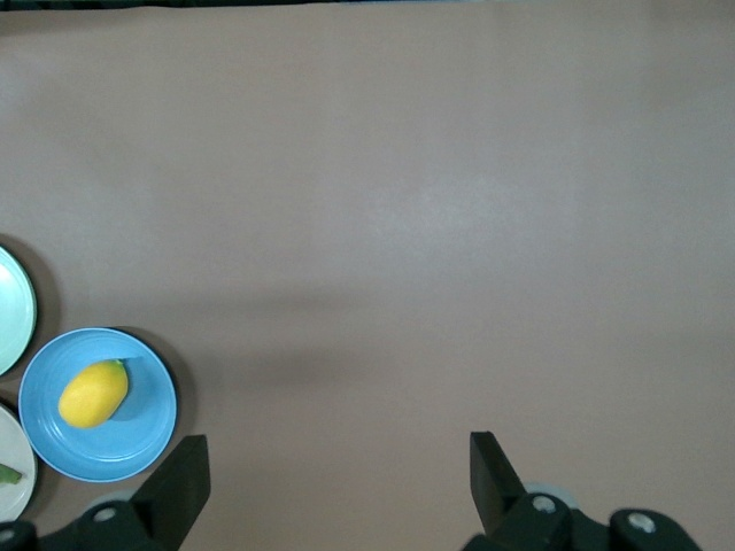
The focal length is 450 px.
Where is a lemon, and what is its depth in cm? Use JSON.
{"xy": [93, 395], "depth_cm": 51.4}
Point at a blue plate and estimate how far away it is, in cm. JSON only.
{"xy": [110, 452], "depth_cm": 57.2}
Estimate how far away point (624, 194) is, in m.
0.550
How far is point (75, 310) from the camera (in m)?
0.570
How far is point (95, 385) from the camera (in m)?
0.517
